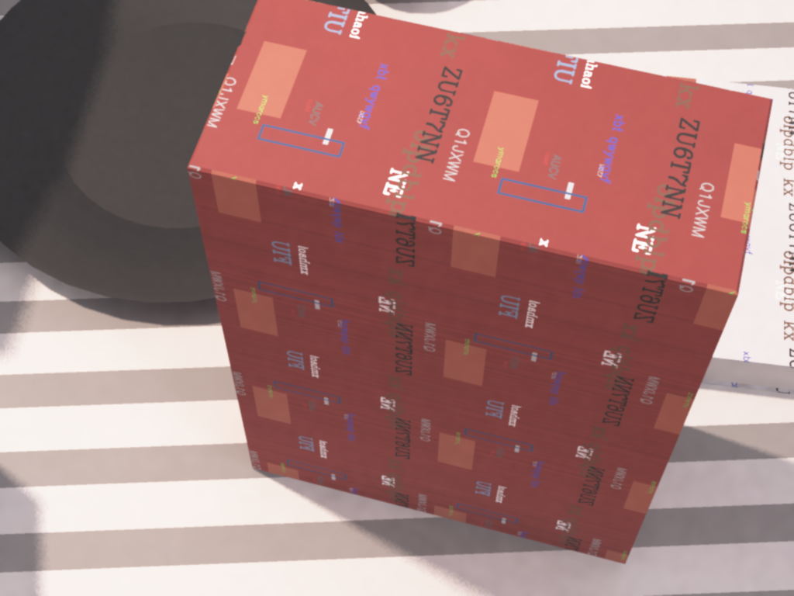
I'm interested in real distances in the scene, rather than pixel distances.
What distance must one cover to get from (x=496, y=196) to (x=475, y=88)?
3.6cm

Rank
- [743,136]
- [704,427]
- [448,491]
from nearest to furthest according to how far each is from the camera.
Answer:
[743,136] → [448,491] → [704,427]

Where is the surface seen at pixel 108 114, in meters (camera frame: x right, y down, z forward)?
(-0.131, -0.083, 0.647)

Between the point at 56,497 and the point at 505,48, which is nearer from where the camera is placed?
the point at 505,48

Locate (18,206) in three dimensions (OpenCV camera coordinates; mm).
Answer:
(-162, -39, 612)

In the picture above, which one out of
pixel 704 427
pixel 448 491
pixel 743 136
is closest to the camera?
pixel 743 136

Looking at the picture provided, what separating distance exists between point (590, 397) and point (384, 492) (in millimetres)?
136

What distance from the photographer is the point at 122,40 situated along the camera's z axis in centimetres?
66.8

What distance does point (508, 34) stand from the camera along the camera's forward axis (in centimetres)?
67.6

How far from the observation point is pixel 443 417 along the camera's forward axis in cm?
47.7

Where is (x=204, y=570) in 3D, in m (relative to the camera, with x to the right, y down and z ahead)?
(-0.074, 0.104, 0.545)

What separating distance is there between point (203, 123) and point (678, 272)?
0.327 meters

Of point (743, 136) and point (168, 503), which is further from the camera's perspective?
point (168, 503)

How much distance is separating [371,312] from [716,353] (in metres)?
0.193

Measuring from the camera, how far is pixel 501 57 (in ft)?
1.326

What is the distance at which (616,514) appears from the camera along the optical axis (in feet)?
1.665

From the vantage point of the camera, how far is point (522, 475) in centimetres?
50.0

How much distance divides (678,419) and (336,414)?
12.5 centimetres

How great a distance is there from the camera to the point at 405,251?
39.3 cm

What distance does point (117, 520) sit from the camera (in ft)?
1.820

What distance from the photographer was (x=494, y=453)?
49.1 centimetres

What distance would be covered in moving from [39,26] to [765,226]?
1.115ft
